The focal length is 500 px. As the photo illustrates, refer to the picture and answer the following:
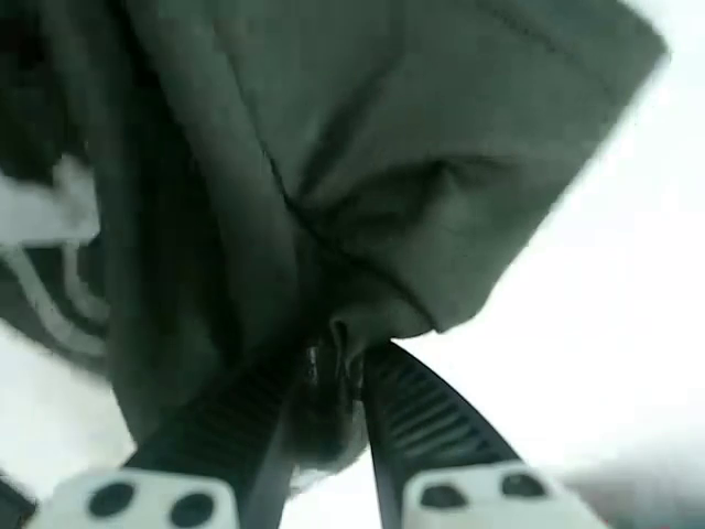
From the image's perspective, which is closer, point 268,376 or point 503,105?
point 268,376

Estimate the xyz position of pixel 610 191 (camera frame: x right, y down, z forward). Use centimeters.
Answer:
(7.6, -2.3, 15.3)

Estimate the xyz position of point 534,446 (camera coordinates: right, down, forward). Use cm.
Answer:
(7.1, 7.6, 20.7)

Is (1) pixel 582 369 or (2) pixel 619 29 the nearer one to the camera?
(2) pixel 619 29

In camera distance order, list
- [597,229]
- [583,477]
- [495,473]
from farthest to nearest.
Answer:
1. [583,477]
2. [597,229]
3. [495,473]

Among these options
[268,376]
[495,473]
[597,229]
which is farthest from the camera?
[597,229]

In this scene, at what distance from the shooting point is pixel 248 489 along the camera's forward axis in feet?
0.26

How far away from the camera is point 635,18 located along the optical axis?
0.13m

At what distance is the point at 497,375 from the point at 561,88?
0.346 feet

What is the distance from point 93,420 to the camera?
0.21 metres

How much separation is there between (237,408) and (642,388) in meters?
0.16

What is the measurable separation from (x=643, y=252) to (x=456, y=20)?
9.6 cm

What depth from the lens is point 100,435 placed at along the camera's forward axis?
216 millimetres

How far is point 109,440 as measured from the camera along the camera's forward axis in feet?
0.71

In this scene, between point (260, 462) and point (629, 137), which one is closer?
point (260, 462)

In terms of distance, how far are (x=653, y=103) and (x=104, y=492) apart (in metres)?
0.16

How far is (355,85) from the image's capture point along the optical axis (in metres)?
0.14

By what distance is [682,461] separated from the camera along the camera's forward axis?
0.678ft

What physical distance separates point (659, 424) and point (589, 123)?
0.424 feet

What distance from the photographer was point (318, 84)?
134 millimetres

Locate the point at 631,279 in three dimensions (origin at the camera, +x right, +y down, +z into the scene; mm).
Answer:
(90, 5, 167)

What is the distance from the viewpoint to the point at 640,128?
0.14m

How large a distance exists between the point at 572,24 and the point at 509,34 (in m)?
0.02
